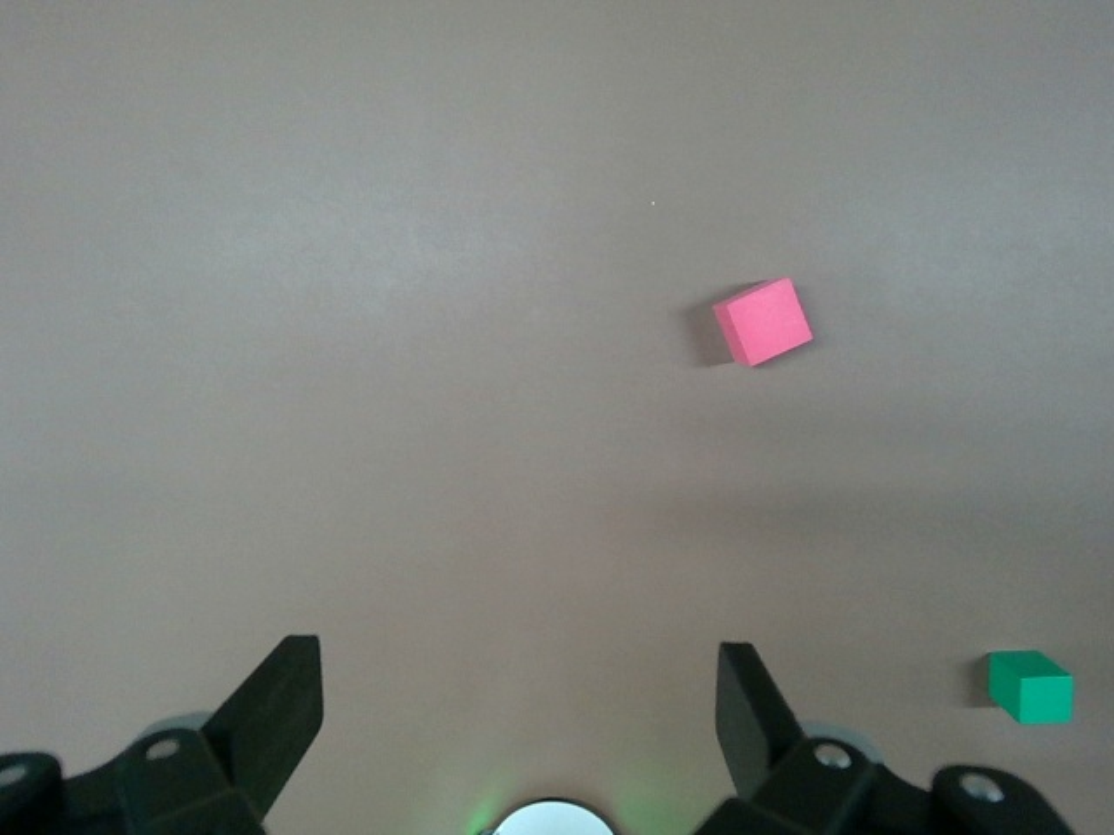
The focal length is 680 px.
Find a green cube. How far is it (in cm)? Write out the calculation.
Pixel: (1031, 686)
Edges: (1031, 651), (1031, 722)
Size in pixels = 722 − 651 = 71 px
Real size ≈ 6.9 cm
Distance = focal length × real size ÷ size in pixels = 680 × 6.9 ÷ 71 = 66.1 cm
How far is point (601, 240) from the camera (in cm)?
63.5
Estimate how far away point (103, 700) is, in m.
0.726
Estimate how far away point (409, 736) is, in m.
0.724
